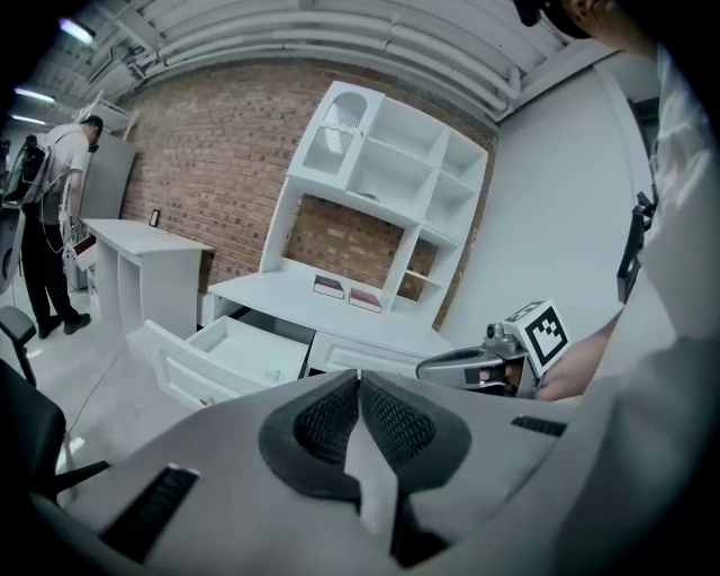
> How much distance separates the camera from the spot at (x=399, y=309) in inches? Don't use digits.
forty-two inches
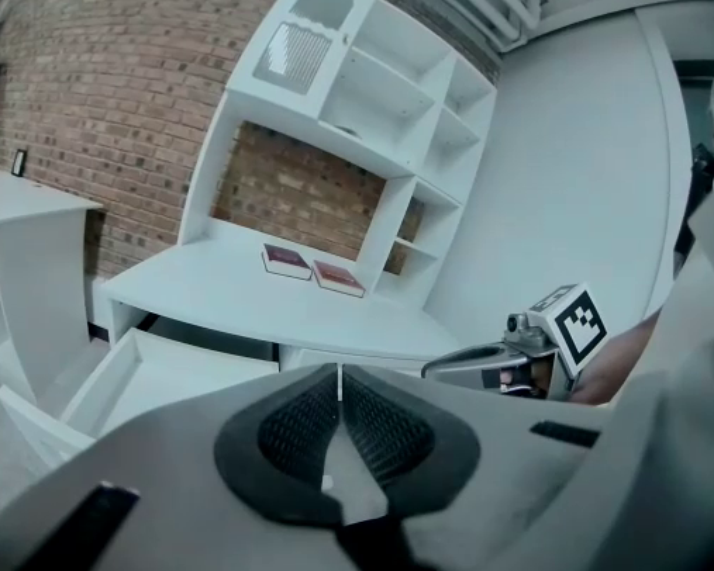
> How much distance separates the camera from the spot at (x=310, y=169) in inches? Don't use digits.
thirty-four inches
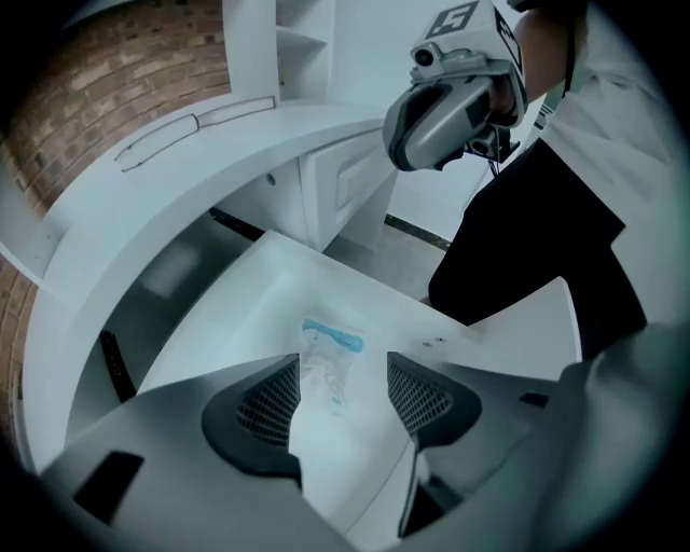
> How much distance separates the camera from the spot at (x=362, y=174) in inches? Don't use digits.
ten inches
